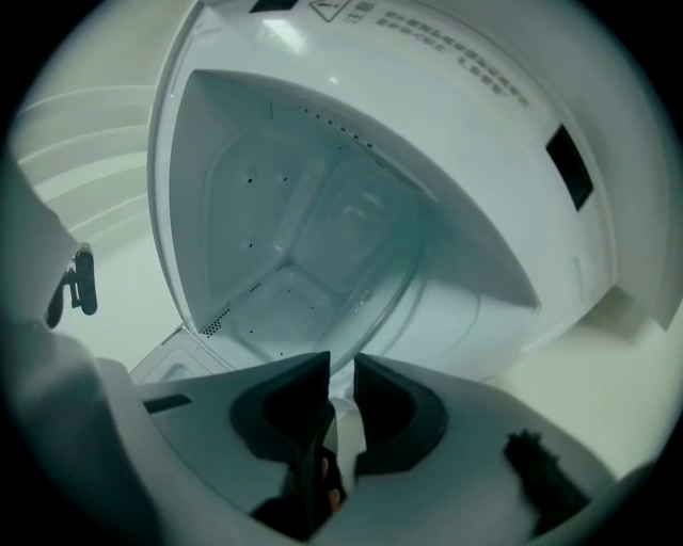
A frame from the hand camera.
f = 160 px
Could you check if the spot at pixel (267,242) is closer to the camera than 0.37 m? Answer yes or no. yes
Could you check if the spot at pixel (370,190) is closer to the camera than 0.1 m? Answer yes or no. no
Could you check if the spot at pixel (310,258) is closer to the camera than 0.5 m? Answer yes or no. yes
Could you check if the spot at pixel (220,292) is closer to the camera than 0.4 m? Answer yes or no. yes
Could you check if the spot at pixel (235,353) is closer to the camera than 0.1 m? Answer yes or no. no
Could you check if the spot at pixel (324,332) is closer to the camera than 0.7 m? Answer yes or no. yes
